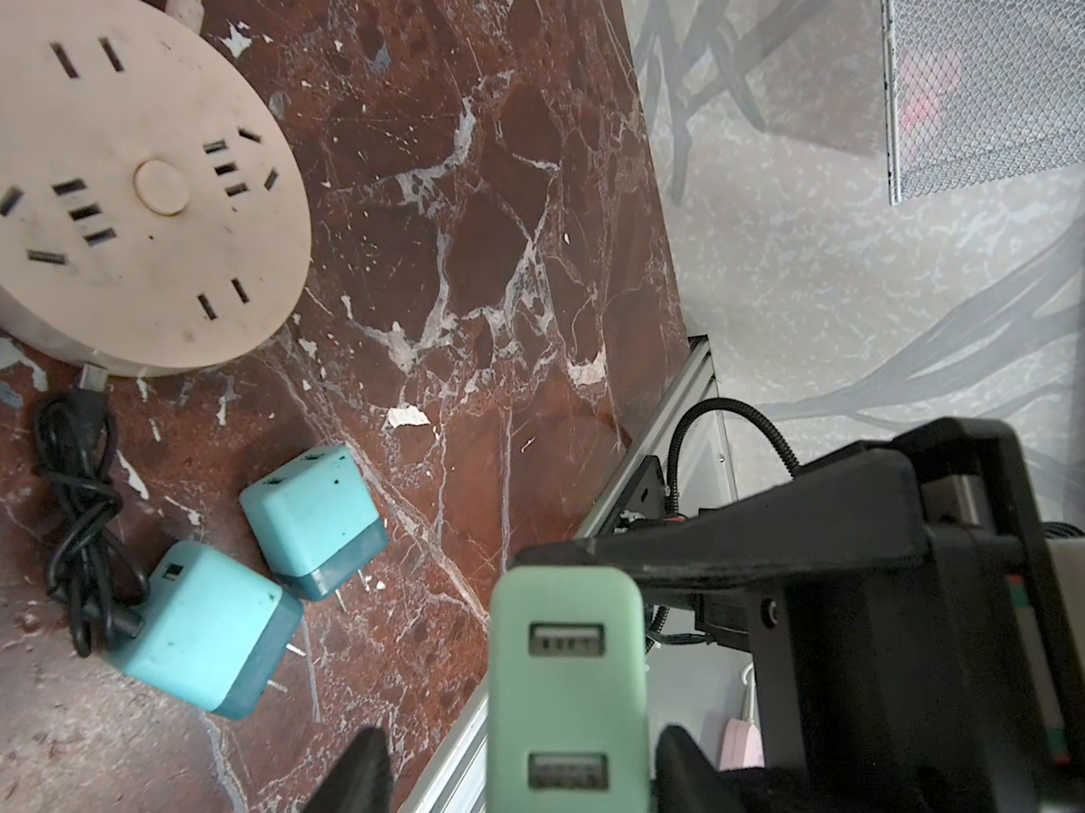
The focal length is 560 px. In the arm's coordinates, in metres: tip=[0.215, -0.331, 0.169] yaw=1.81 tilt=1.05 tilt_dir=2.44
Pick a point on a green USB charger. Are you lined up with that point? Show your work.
Green USB charger: at (565, 711)
Going straight down, the gripper lands at: (522, 762)
Gap right in the image ≈ -0.003 m
Gap up in the image ≈ 0.010 m
Image right, in the arm's axes = (cos(yaw), sin(yaw)) = (cos(1.81), sin(1.81)) = (-0.237, 0.972)
Image up, in the arm's axes = (-sin(yaw), cos(yaw)) = (-0.972, -0.237)
Move = gap right × image right + gap up × image up = -0.003 × (-0.237, 0.972) + 0.010 × (-0.972, -0.237) = (-0.009, -0.005) m
Target = tip + move = (0.215, -0.331) + (-0.009, -0.005) = (0.206, -0.336) m
Distance to move = √((-0.009)² + (-0.005)²) = 0.010 m
Lined up (within 0.02 m)? 0.010 < 0.02, so yes
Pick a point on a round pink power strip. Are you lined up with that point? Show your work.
Round pink power strip: at (102, 174)
Going straight down, the gripper lands at: (522, 762)
Gap right in the image ≈ -0.023 m
Gap up in the image ≈ 0.124 m
Image right, in the arm's axes = (cos(yaw), sin(yaw)) = (cos(1.81), sin(1.81)) = (-0.237, 0.972)
Image up, in the arm's axes = (-sin(yaw), cos(yaw)) = (-0.972, -0.237)
Move = gap right × image right + gap up × image up = -0.023 × (-0.237, 0.972) + 0.124 × (-0.972, -0.237) = (-0.115, -0.052) m
Target = tip + move = (0.215, -0.331) + (-0.115, -0.052) = (0.100, -0.383) m
Distance to move = √((-0.115)² + (-0.052)²) = 0.126 m
Lined up (within 0.02 m)? 0.126 ≥ 0.02, so no
